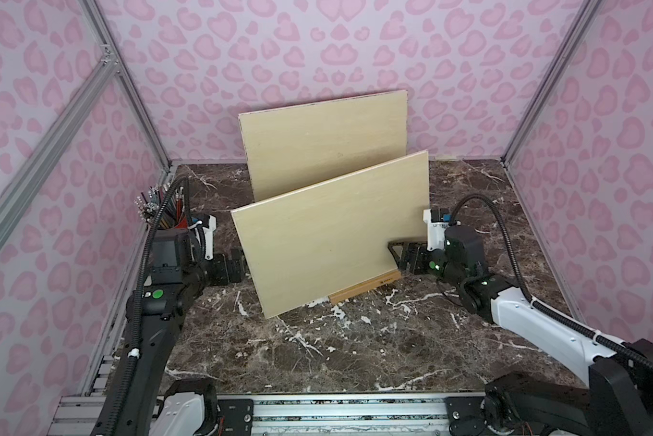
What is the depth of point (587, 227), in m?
0.928
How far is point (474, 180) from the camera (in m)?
1.185
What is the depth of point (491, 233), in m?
1.046
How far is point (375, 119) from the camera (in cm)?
95.9
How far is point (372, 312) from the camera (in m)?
0.898
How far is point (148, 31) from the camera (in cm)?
93.0
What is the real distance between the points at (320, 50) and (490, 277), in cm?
70.3
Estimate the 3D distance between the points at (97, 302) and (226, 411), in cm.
44.1
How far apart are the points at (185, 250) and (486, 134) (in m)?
1.026
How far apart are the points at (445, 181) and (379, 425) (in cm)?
73.3
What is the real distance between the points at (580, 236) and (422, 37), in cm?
67.4
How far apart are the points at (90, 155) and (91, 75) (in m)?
0.196
